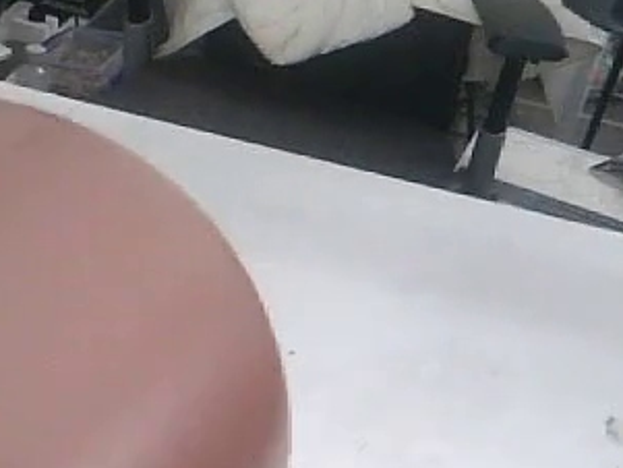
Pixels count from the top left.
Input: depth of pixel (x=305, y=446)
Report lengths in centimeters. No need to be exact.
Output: Close to 45 cm.
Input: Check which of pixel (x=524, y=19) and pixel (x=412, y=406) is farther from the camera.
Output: My answer is pixel (x=524, y=19).
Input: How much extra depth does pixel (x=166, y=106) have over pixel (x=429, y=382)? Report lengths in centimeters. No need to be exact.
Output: Pixel (x=166, y=106) is farther by 101 cm.
